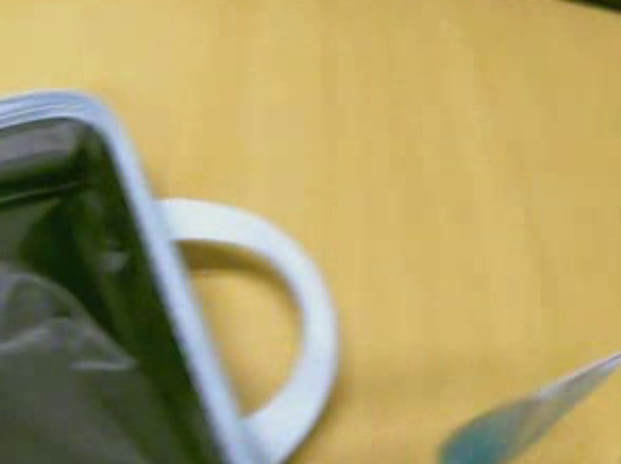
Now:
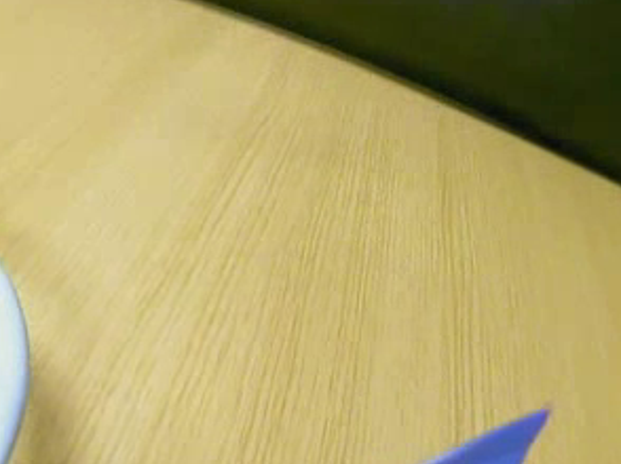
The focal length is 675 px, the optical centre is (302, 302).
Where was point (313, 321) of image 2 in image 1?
[433, 193]
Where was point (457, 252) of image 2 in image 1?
[506, 115]
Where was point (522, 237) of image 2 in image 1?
[548, 89]
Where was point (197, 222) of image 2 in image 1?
[333, 142]
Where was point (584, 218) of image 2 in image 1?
[590, 57]
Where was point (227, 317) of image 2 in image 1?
[381, 204]
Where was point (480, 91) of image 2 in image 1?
out of view
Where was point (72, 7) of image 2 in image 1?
out of view
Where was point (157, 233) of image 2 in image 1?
[312, 157]
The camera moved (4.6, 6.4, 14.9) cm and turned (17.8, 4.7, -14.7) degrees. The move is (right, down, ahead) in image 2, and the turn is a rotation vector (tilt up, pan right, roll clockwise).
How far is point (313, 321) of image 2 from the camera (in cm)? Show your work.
Same point in image 1: (433, 193)
Lens distortion: too large to triangulate
Estimated depth ≈ 29.0 cm
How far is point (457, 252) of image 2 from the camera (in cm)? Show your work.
Same point in image 1: (506, 115)
Lens distortion: too large to triangulate
Estimated depth ≈ 37.2 cm
